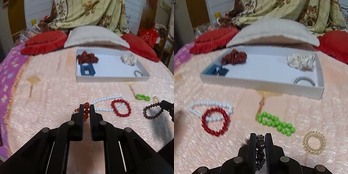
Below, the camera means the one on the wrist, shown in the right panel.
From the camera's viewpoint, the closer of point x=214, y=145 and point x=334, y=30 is point x=214, y=145.
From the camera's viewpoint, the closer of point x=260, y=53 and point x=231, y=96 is point x=231, y=96.
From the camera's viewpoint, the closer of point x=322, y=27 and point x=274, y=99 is point x=274, y=99.
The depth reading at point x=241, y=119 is 21.2 centimetres.
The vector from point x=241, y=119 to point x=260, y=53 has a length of 29.7 centimetres.
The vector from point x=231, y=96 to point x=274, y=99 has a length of 10.0 centimetres.
